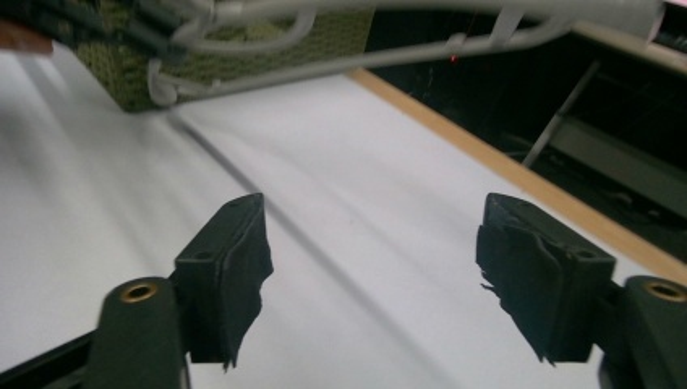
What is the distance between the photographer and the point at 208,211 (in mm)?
297

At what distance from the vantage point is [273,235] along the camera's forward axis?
0.965ft

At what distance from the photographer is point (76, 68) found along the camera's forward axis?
16.21 inches

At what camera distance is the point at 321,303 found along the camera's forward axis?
25.7 centimetres

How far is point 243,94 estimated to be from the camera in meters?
0.45

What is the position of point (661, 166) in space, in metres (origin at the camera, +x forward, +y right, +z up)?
(1.365, 1.245, 0.110)

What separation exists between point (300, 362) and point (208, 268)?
0.18 meters

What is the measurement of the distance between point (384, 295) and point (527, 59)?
157.4 cm

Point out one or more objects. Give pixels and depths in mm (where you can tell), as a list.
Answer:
- basket (339, 38): 523 mm
- hanger (422, 31)

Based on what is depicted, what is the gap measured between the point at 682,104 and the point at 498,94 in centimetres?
64.1

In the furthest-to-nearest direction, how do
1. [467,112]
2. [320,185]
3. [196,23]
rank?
[467,112]
[320,185]
[196,23]

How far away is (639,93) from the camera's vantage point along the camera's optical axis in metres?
1.34

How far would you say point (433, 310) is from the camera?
275 millimetres

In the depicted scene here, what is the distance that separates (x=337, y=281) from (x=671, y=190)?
66.87 inches

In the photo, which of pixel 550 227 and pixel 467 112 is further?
pixel 467 112

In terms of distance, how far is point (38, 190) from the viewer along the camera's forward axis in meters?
0.27

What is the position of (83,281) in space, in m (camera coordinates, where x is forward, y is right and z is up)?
(0.229, -0.170, -0.057)
